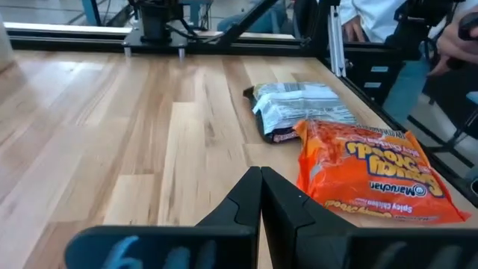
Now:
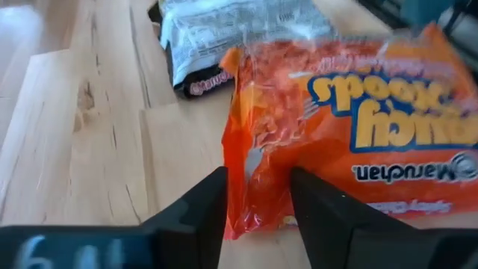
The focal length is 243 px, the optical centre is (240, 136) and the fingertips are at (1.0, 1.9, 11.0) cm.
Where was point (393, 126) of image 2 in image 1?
[386, 166]
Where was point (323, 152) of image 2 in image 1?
[352, 172]
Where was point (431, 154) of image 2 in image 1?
[403, 182]
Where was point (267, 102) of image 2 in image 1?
[325, 146]
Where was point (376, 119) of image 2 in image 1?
[378, 162]
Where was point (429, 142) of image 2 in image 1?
[403, 176]
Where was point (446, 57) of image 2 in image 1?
[414, 148]
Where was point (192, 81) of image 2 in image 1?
[275, 133]
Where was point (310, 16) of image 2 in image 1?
[342, 112]
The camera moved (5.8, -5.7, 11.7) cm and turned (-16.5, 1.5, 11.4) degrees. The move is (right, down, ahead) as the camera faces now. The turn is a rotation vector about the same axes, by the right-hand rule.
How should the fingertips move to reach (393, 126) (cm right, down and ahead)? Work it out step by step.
Same point in image 1: (386, 166)
Lens distortion: small
Without the rotation = (386, 166) rotated by (16.5, -1.5, -11.4) degrees = (377, 67)
Shift in y = 67 - 126 = -59 px
Pixels from centre = 67 - 136 = -69 px
Depth = (focal length * move down - pixels from centre * move ahead) / shift = (243 * (-5.7) - (-69) * 11.7) / (-59) = (-1385.1 - (-807.3)) / (-59) = -577.8 / (-59) = 9.8 cm
Right of the camera = (x - centre x) * depth / focal length = (393 - 240) * 9.8 / 243 = 6.2 cm
Down from the camera = (y - centre y) * depth / focal length = (126 - 136) * 9.8 / 243 = -0.4 cm
From the fingertips = (right, down, depth) - fingertips = (6.2, -0.4, 9.8) - (1.0, 1.9, 11.0) = (5.2, -2.3, -1.2) cm
If I closed now, would that point be between the fingertips? no
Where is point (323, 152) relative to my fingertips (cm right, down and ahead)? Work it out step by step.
Same point in image 1: (352, 172)
Lens distortion: small
Without the rotation = (352, 172) rotated by (16.5, -1.5, -11.4) degrees = (344, 80)
Shift in y = 80 - 152 = -72 px
Pixels from centre = 80 - 136 = -56 px
Depth = (focal length * move down - pixels from centre * move ahead) / shift = (243 * (-5.7) - (-56) * 11.7) / (-72) = (-1385.1 - (-655.2)) / (-72) = -729.9 / (-72) = 10.1 cm
Right of the camera = (x - centre x) * depth / focal length = (323 - 240) * 10.1 / 243 = 3.4 cm
Down from the camera = (y - centre y) * depth / focal length = (152 - 136) * 10.1 / 243 = 0.7 cm
From the fingertips = (right, down, depth) - fingertips = (3.4, 0.7, 10.1) - (1.0, 1.9, 11.0) = (2.4, -1.2, -0.9) cm
If I closed now, would that point be between the fingertips? maybe
